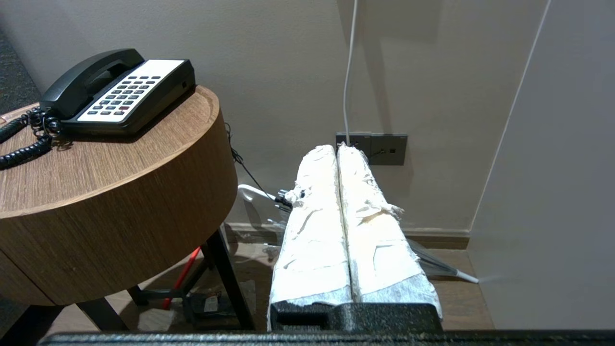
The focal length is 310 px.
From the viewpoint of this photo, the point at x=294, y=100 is 29 inches away.
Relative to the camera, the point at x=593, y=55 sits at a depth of 18 inches.
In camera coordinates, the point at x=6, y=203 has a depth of 14 inches.
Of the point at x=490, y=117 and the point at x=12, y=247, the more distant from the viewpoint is the point at x=490, y=117.
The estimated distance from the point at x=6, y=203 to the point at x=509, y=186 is 35 inches.
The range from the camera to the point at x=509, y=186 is 28 inches.
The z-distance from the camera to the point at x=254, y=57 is 26 inches.
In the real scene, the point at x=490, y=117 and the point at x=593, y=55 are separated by 10 inches, point to point.
